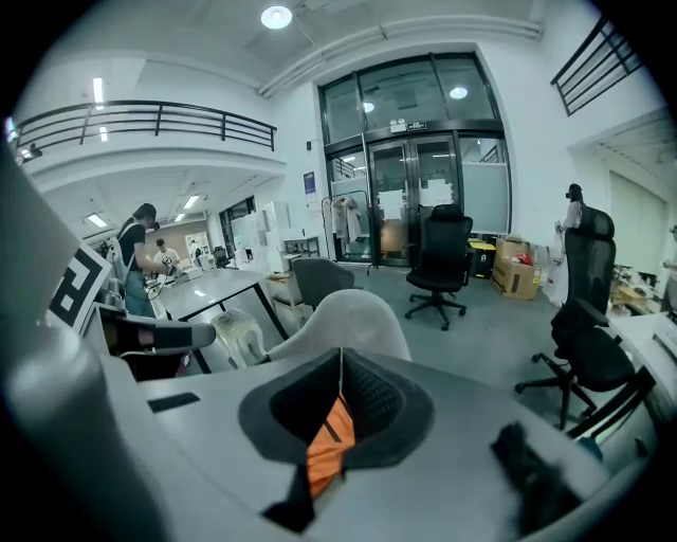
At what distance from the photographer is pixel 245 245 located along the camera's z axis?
465.6cm

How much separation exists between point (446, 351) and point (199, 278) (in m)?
2.179

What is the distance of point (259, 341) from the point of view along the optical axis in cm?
113.0

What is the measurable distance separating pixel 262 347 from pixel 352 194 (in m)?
2.917

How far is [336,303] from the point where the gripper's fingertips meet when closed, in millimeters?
405

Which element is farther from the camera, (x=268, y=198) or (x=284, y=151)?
(x=268, y=198)

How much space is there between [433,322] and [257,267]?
4.412 m

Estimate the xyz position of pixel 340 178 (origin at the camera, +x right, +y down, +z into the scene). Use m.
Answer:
(-0.059, -2.037, 3.195)

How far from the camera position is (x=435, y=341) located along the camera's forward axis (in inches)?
46.82

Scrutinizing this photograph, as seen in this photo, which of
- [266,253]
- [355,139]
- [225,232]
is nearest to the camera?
[355,139]

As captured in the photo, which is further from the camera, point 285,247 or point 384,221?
point 285,247

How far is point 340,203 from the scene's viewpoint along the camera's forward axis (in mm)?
2827

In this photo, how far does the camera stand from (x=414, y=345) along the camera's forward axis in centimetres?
119.5

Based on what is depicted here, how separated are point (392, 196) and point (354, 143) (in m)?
1.343

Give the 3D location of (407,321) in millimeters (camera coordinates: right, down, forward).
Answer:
(652, 499, 1502)

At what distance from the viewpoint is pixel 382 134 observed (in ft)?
7.835

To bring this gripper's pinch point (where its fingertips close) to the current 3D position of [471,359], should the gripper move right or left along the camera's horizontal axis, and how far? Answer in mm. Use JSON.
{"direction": "right", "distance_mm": 980}

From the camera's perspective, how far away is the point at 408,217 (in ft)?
8.962

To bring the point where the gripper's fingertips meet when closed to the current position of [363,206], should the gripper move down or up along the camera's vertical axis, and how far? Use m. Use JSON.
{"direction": "up", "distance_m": 1.328}

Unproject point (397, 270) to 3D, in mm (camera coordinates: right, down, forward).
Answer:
(1034, -22, 2945)

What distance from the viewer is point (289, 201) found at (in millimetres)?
3561

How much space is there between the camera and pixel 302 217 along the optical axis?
3.513 metres

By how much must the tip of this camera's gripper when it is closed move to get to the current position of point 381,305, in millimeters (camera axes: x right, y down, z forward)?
(113, 40, 322)

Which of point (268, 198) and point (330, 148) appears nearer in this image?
point (330, 148)

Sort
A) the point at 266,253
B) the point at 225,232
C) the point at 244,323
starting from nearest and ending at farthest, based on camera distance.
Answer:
the point at 244,323 < the point at 266,253 < the point at 225,232

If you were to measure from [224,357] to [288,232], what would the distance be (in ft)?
10.201

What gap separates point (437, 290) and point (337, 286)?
2.858 ft
